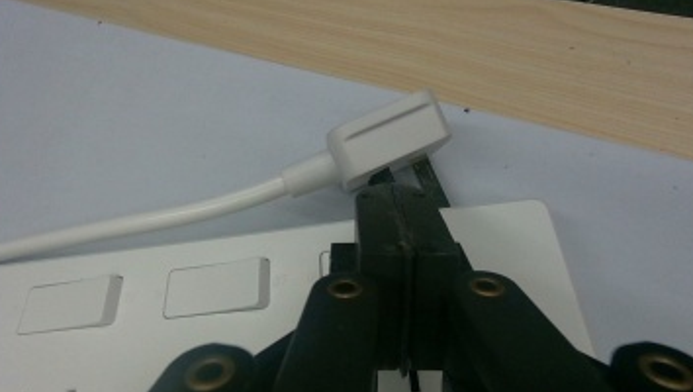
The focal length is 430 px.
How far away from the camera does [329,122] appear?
0.169 m

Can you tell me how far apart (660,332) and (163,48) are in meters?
0.227

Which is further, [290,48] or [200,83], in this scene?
[290,48]

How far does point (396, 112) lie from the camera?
12.2cm

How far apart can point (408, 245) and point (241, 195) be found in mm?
72

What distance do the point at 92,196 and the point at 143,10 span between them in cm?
14.4

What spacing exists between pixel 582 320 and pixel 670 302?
4.1 cm

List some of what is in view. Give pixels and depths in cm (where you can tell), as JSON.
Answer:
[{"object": "white flat plug", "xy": [390, 140], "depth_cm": 12.2}, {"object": "cable", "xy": [134, 218]}]

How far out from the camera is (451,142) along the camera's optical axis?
0.156 metres

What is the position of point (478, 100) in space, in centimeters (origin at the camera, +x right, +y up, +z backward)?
(6.0, 4.3, -19.1)

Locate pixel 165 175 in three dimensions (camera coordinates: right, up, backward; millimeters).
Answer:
(-72, 8, -169)

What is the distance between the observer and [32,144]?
0.189 metres

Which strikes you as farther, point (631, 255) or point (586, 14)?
point (586, 14)

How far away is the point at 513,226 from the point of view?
0.366 ft

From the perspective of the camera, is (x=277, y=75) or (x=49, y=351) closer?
(x=49, y=351)

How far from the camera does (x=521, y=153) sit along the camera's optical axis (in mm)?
149

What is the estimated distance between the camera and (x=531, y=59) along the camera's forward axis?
198 mm

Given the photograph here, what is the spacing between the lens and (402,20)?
0.221 metres
